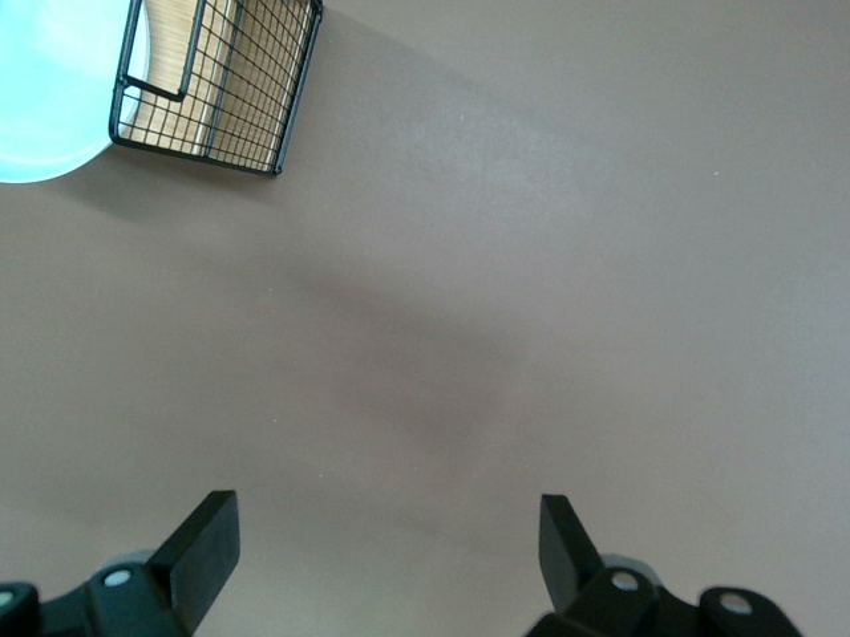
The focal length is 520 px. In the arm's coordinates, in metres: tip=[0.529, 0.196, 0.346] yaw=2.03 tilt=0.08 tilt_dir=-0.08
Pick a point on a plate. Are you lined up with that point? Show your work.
Plate: at (60, 45)
Spot straight below the gripper: (428, 315)
Gap right in the image ~ -0.220 m
Gap up in the image ~ 0.199 m
Image right, in the arm's axes = (cos(yaw), sin(yaw)) = (cos(2.03), sin(2.03)) = (-0.443, 0.896)
Image up, in the arm's axes = (-sin(yaw), cos(yaw)) = (-0.896, -0.443)
Move = gap right * image right + gap up * image up = -0.220 * (-0.443, 0.896) + 0.199 * (-0.896, -0.443) = (-0.081, -0.285) m
New position = tip + move = (0.529, 0.196) + (-0.081, -0.285) = (0.448, -0.089) m
Length of the move = sqrt((-0.081)**2 + (-0.285)**2) = 0.296 m
Lined up (within 0.02 m)? 0.296 >= 0.02, so no
